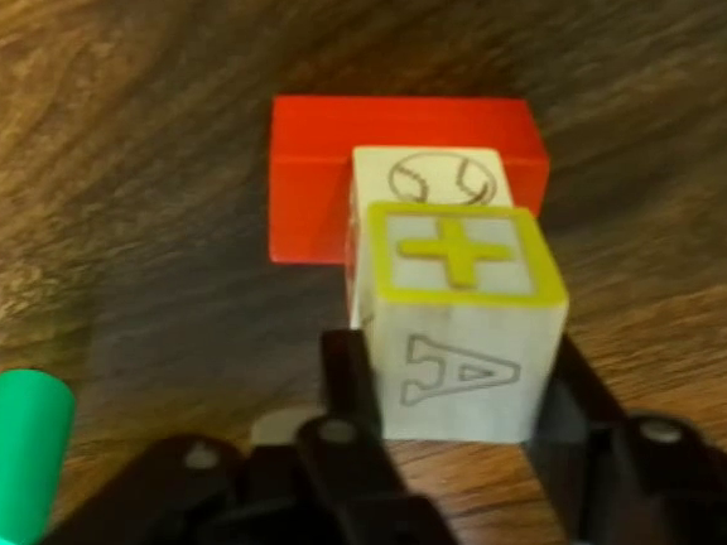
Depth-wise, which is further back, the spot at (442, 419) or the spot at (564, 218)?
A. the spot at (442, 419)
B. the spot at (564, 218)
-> B
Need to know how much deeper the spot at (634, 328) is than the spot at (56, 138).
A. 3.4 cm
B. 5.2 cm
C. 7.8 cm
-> B
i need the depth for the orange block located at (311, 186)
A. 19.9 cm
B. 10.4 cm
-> A
